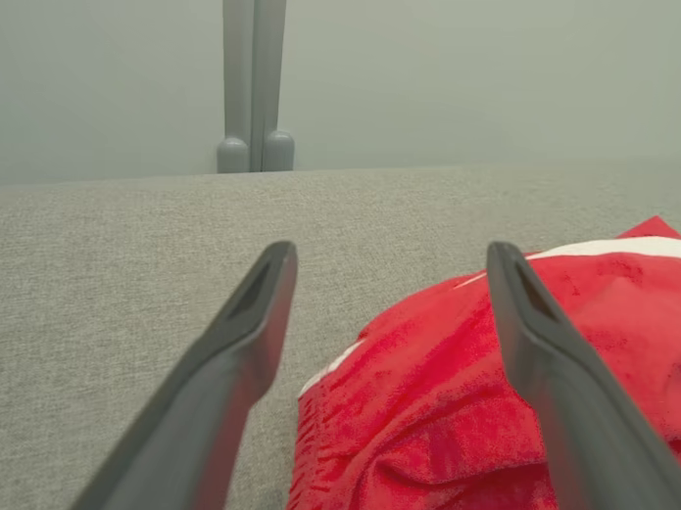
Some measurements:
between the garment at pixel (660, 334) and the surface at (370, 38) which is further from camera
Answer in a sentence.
Out of the garment at pixel (660, 334) and the surface at (370, 38), the one further from the camera is the surface at (370, 38).

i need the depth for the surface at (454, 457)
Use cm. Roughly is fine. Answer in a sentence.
Measured from the camera, the surface at (454, 457) is 13 centimeters away.

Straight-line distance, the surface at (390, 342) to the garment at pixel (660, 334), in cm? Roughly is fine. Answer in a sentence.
distance from the surface at (390, 342) to the garment at pixel (660, 334) is roughly 8 centimeters

